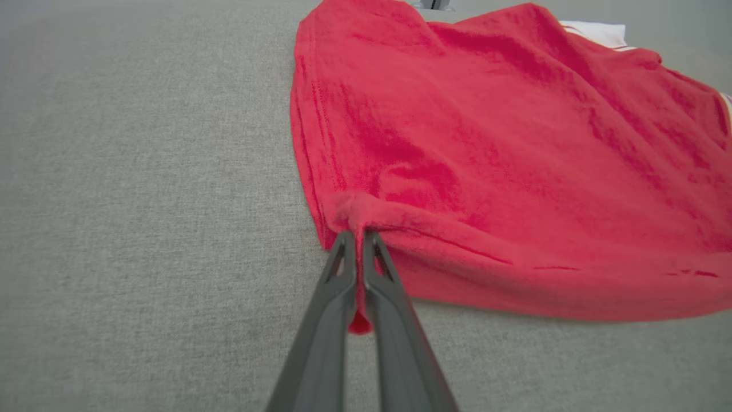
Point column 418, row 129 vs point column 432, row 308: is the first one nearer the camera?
no
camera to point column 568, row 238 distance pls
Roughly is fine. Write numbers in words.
seventeen centimetres
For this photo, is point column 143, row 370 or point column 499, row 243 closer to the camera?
point column 143, row 370
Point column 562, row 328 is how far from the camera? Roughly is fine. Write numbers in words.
sixteen centimetres
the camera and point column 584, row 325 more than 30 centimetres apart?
no
